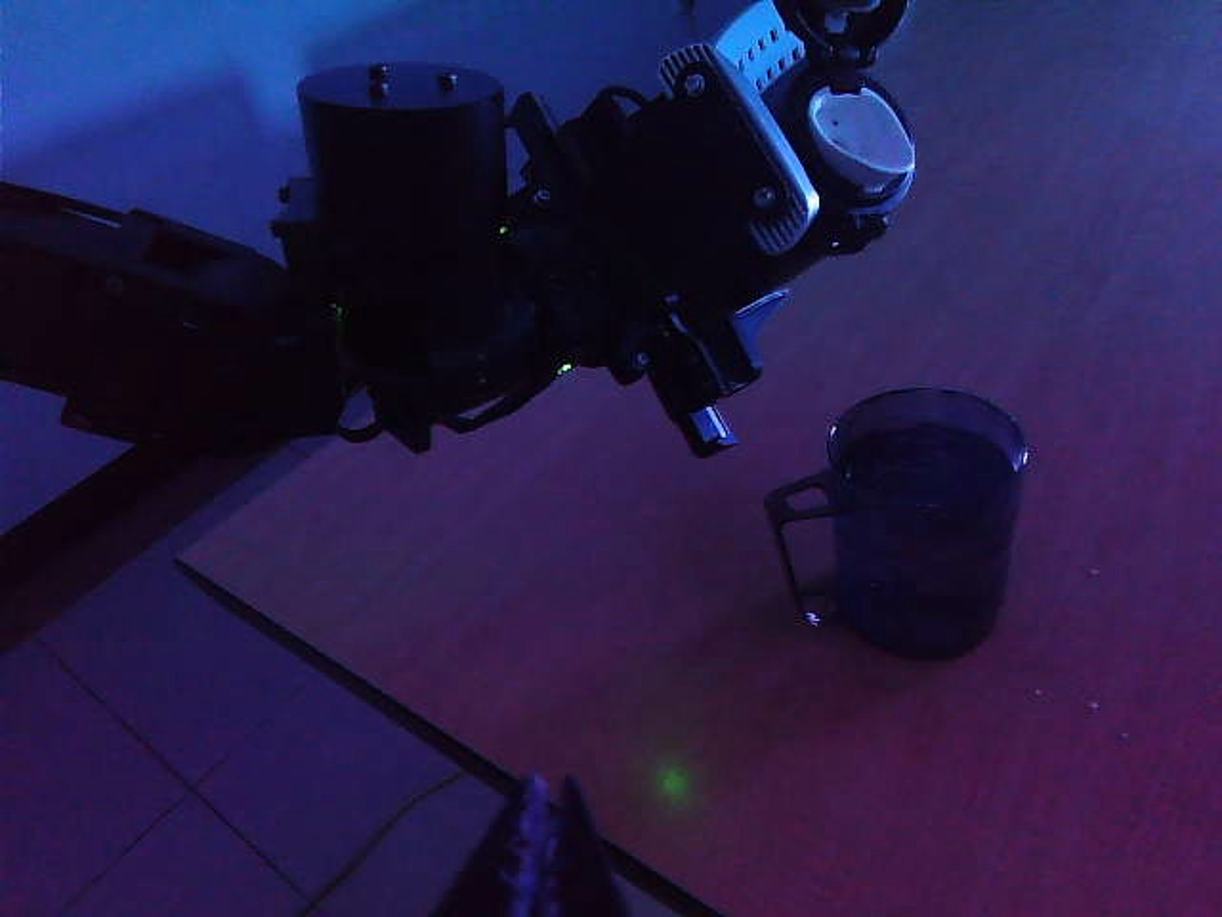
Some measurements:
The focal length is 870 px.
Hey, how wide's the cup at (927, 520)? I need it in centimetres.
10.0cm.
Looking at this photo, what's the depth of the cup at (927, 520)? I need it in centimetres.
33.9cm.
